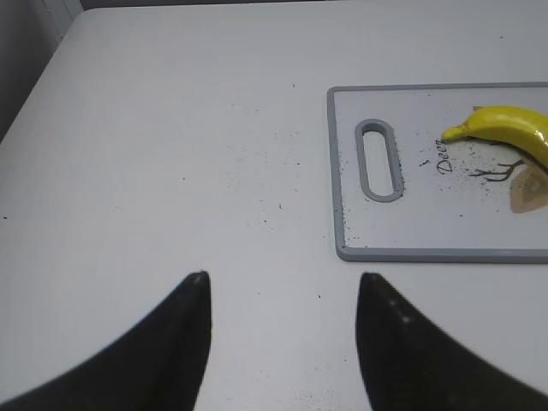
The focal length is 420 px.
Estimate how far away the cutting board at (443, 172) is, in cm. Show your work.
Physical span ~ 17.9 cm
Endpoints: (331, 172), (519, 172)
Span in the image = 519 - 331 = 188 px
Distance from the camera = focal length * physical span / span in the image = 420 * 17.9 / 188 = 40.0 cm
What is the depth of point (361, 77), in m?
0.518
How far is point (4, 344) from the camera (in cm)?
33.6
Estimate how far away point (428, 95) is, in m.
0.485
